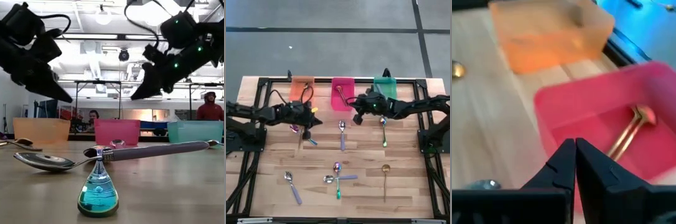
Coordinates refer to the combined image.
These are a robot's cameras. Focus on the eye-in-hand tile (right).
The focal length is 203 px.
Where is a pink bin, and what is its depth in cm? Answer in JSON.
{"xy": [652, 133], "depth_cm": 27.0}
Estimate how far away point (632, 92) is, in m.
0.29
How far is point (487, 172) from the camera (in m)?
0.22
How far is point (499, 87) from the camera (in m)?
0.30
